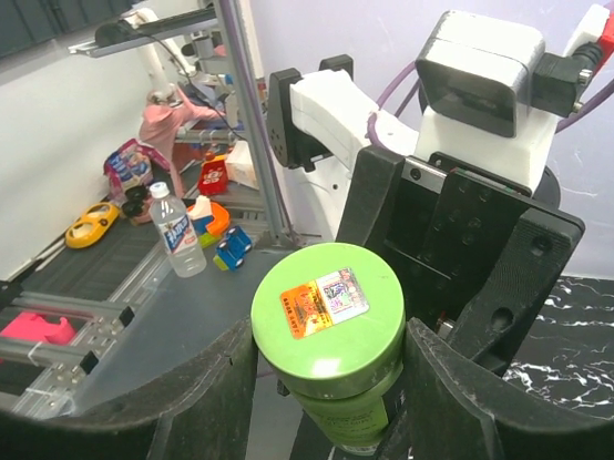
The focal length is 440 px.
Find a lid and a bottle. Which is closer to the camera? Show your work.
Lid: pixel (333, 363), depth ≈ 12.5 cm
Bottle: pixel (169, 211), depth ≈ 80.6 cm
Compare the depths: 12.5 < 80.6
Closer to the camera: lid
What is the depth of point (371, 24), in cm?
65.6
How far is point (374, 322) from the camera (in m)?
0.129
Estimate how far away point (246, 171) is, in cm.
104.3
